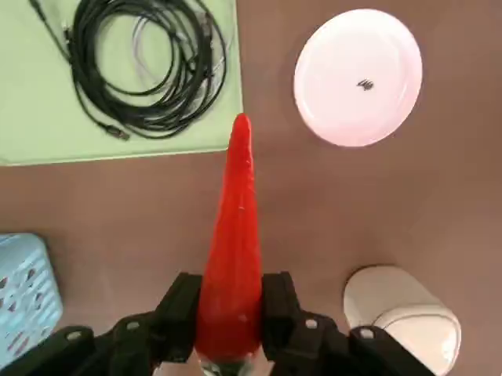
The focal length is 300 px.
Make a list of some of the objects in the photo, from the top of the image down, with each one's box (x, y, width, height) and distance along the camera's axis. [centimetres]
1. light green tray: [0, 0, 242, 165]; 43.2 cm
2. black cable: [29, 0, 198, 139]; 41.9 cm
3. white plate: [294, 9, 128, 137]; 43.9 cm
4. light blue plastic basket: [0, 233, 63, 136]; 43.0 cm

